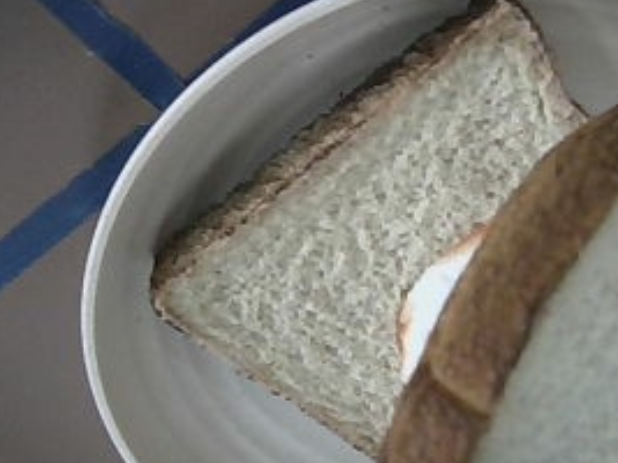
(1) How far does the spot at [107, 17] lie from the point of view of this shot? In inches, please.
Solution: 9.3 inches
(2) Along the viewing direction, how far away is the spot at [72, 98]? In inches, please.
Solution: 9.8 inches
(3) Compare the depth of the spot at [427, 24] and the spot at [96, 385]. Which is farther?
Solution: The spot at [96, 385]
(4) Which is farther out, the spot at [285, 47] or the spot at [545, 385]?
Solution: The spot at [285, 47]
